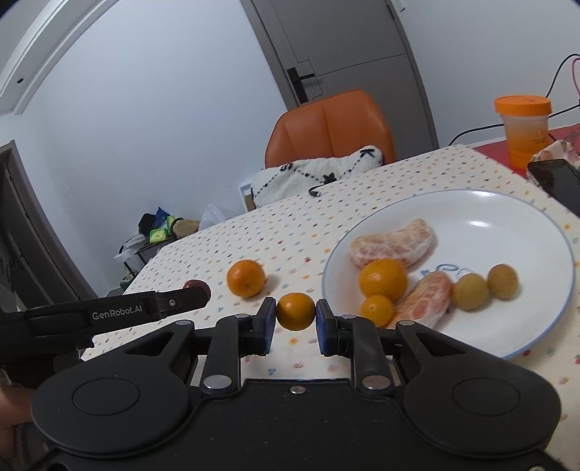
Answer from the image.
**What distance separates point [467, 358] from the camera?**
59mm

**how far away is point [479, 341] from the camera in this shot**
144mm

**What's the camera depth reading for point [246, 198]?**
1778mm

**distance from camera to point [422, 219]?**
257mm

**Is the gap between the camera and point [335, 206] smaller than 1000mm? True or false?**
true

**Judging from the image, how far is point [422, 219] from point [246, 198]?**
1612mm

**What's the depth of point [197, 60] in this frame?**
1386mm

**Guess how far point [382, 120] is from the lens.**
751mm

